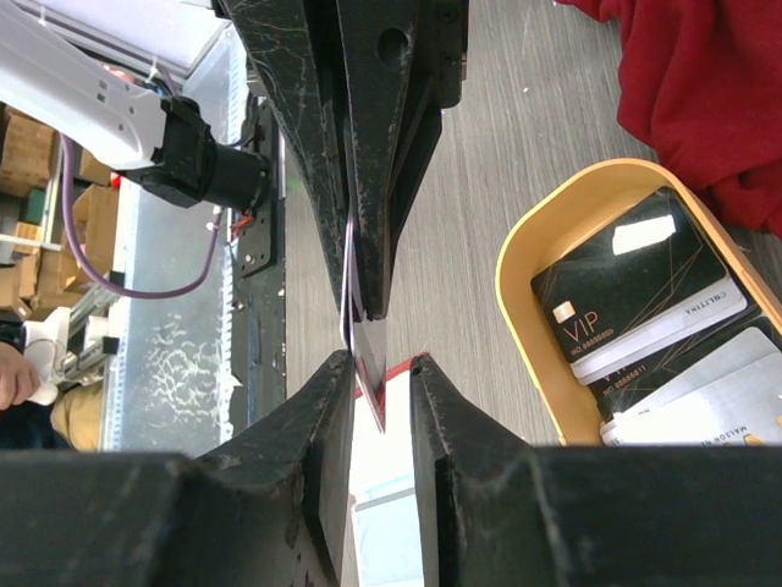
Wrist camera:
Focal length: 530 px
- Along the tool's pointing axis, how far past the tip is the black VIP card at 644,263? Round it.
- 9 cm
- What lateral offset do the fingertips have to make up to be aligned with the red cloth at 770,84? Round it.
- right: 17 cm
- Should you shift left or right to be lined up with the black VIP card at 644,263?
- right
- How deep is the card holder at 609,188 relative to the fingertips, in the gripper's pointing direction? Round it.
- 13 cm
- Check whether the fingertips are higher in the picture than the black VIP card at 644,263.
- no
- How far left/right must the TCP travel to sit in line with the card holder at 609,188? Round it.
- right: 11 cm
